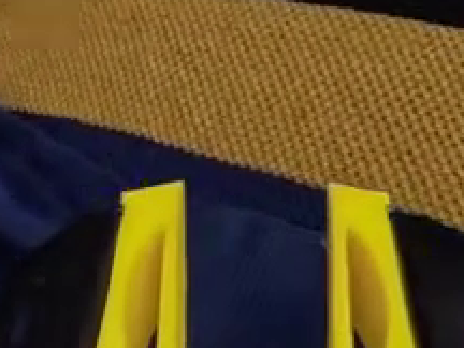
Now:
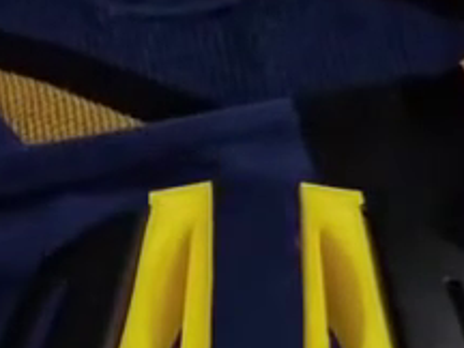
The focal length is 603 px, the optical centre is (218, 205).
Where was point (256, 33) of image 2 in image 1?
out of view
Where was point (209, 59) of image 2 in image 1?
out of view
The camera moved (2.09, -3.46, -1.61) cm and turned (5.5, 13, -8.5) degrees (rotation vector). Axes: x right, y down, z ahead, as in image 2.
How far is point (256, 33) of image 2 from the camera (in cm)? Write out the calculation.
Match in image 1: out of view, so can't triangulate
Estimated depth ≈ 39.5 cm
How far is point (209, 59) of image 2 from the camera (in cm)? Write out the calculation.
Match in image 1: out of view, so can't triangulate
Estimated depth ≈ 39.2 cm
